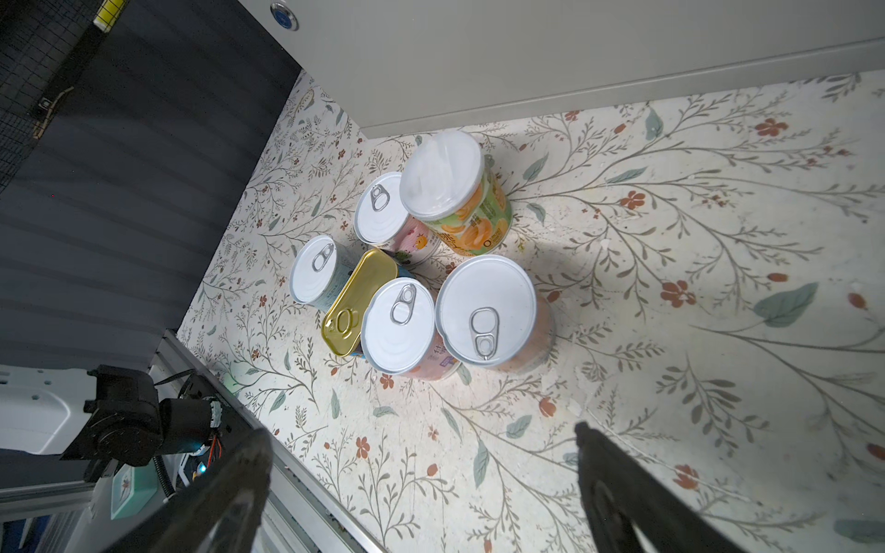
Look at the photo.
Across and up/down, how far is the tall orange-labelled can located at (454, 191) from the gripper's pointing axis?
right: 2.4 centimetres, then up: 3.1 centimetres
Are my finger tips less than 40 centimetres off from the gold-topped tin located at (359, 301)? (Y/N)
Y
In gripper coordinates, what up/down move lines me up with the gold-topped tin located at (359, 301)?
down: 7.5 centimetres
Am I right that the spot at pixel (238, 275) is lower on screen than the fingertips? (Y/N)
N
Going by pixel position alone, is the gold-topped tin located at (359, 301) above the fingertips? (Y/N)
Y
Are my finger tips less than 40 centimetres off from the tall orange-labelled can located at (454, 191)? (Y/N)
Y
